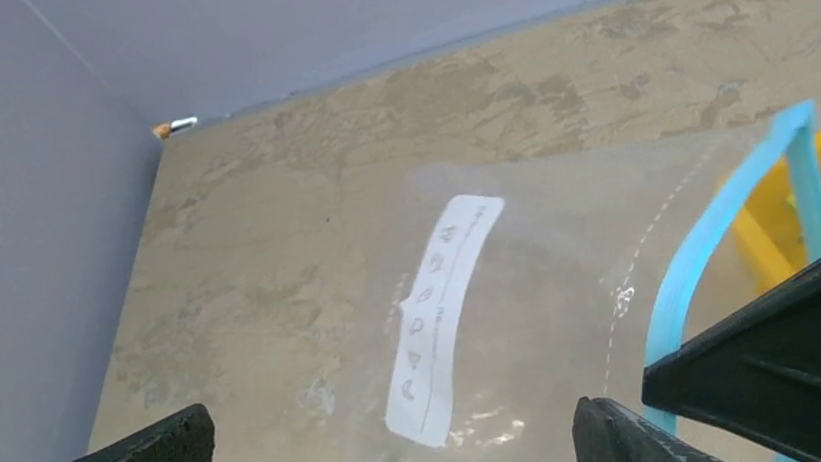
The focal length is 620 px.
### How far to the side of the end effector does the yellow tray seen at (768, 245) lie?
19.4 centimetres to the right, roughly.

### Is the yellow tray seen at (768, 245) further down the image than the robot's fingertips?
No.

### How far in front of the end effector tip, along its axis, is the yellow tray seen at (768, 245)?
Close to 17.1 centimetres.

